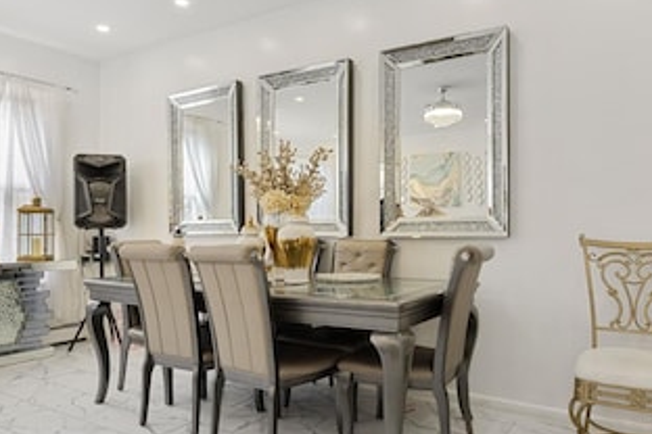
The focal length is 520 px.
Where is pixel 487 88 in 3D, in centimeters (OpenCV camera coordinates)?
(98, -78, 314)

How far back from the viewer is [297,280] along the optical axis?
2881 mm

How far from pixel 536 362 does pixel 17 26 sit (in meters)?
4.82

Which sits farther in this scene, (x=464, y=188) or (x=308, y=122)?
(x=308, y=122)

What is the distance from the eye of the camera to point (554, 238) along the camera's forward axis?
294cm

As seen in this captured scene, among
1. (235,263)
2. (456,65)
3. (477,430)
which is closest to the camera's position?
(235,263)

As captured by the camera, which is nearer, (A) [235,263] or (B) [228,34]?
(A) [235,263]

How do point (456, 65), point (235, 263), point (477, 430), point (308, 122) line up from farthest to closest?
point (308, 122) → point (456, 65) → point (477, 430) → point (235, 263)

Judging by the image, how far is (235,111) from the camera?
13.9ft

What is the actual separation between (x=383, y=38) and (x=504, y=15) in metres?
0.81

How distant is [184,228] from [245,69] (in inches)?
59.1

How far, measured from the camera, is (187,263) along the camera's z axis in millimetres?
2442

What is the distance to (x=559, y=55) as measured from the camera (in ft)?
9.69

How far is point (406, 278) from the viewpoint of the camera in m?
3.38

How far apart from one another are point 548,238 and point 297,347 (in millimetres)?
1543

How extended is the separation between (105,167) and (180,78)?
1078 mm

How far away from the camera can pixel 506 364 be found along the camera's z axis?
3069 mm

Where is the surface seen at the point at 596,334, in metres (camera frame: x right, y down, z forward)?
(1.43, 0.62, 2.75)

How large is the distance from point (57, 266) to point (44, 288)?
1.07 feet

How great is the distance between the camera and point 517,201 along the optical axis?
10.0 feet

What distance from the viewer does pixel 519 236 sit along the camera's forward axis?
3.05 metres

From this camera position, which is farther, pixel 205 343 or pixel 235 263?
pixel 205 343

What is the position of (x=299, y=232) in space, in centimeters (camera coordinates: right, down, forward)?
(-15, 8, 286)
